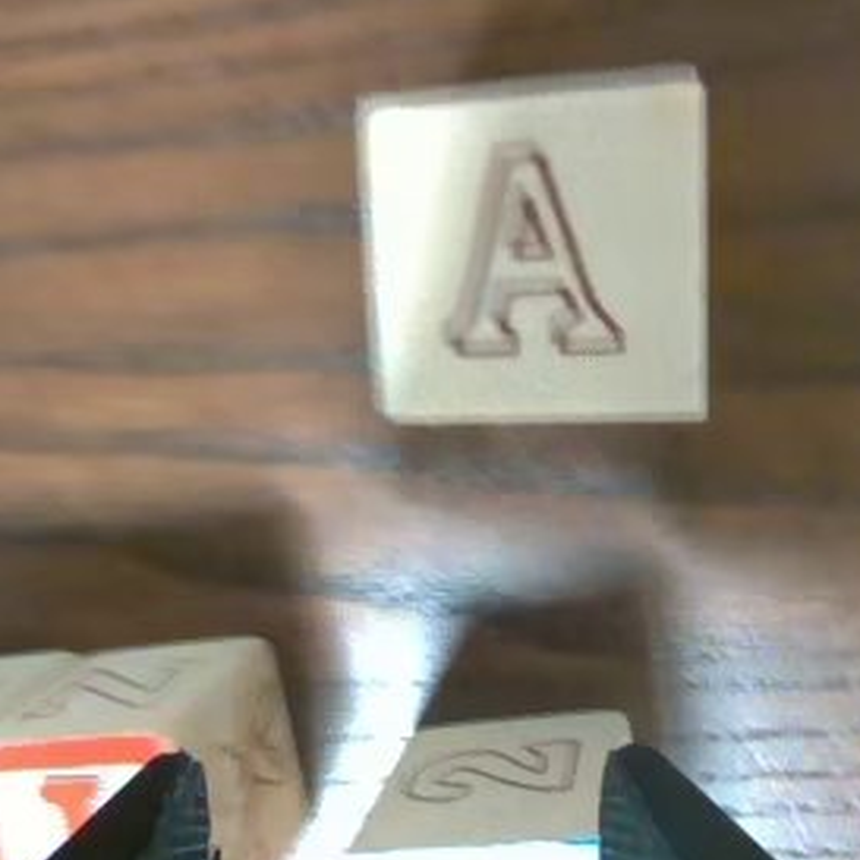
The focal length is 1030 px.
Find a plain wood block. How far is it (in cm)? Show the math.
Pixel: (537, 174)
Endpoints: (532, 81), (537, 422)
Span in the image = √((537 − 532)² + (422 − 81)²) = 341 px
Actual span ≈ 3.0 cm
Depth = focal length × actual span ÷ span in the image = 1030 × 3.0 ÷ 341 = 9.1 cm
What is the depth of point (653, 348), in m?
0.09
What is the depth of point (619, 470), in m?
0.12
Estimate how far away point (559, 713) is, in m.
0.13
